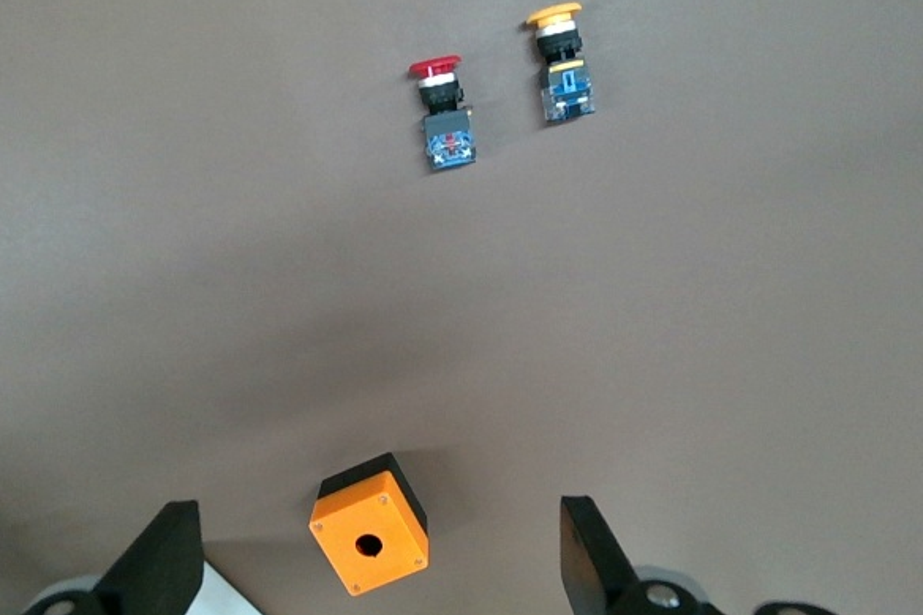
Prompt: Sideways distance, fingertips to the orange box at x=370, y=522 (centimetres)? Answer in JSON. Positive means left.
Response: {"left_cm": 2.6}

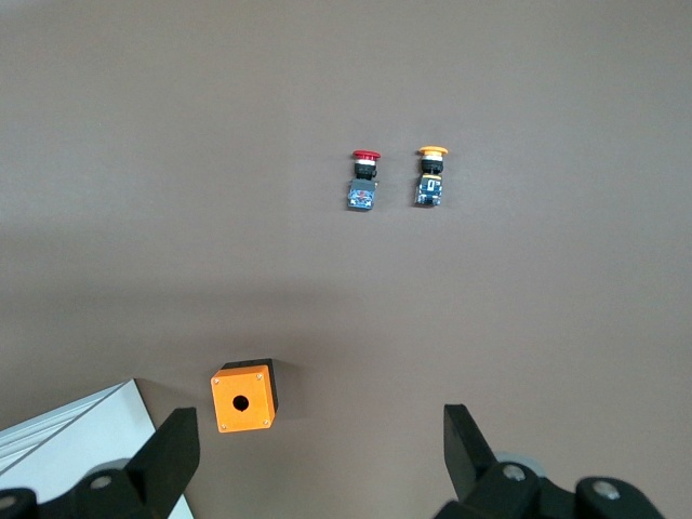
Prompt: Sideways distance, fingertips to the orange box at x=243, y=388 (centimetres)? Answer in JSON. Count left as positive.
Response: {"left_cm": 12.5}

